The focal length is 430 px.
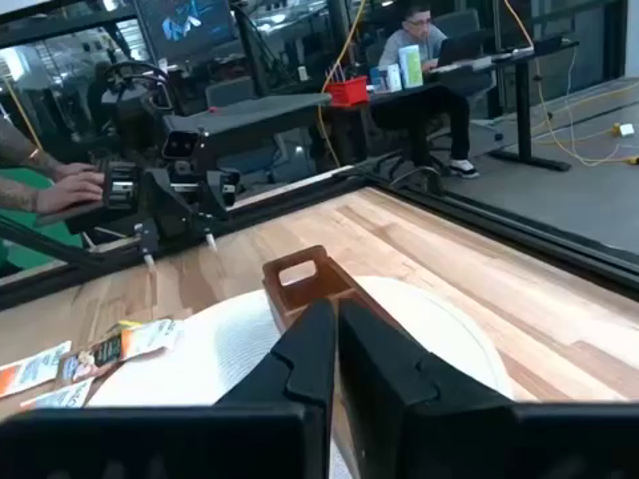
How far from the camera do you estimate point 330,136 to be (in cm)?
312.6

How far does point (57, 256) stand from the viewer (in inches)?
26.69

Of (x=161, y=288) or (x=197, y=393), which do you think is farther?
(x=161, y=288)

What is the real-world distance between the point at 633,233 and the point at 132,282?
239.9cm

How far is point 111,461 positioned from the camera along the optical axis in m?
0.034

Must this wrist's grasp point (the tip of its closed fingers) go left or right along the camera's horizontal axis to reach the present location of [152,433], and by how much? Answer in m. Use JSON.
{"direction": "left", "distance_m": 0.019}

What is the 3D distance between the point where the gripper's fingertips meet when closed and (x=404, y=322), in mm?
321

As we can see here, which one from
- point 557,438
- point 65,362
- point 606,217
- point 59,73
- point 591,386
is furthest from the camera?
point 59,73

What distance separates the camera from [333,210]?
2.460 feet

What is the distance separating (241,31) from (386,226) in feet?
2.378

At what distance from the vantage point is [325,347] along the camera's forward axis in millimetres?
76

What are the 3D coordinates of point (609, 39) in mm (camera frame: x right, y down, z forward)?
(3123, -2169, 4772)

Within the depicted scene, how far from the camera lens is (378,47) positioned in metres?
3.080

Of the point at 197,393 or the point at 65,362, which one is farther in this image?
the point at 65,362

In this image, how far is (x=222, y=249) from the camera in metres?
0.700

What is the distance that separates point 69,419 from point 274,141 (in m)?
1.217

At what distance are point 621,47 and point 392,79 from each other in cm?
374.6

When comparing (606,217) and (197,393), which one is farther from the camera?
(606,217)

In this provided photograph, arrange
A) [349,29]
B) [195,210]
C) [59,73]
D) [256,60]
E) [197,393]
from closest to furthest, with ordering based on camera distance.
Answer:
1. [197,393]
2. [195,210]
3. [256,60]
4. [349,29]
5. [59,73]

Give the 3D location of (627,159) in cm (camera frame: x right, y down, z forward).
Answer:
(211.4, -55.4, 303.8)

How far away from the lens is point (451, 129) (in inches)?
131.81

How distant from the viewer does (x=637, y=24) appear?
4.655 metres

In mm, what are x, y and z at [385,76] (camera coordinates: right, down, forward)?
(395, -988, 2629)

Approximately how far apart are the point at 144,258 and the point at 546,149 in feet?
12.102

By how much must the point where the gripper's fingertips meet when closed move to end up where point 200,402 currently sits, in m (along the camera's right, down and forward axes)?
(-0.110, 0.124, 0.261)

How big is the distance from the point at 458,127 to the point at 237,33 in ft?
8.545

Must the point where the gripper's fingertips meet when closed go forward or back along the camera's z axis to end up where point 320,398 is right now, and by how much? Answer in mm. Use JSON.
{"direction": "back", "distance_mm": 51}
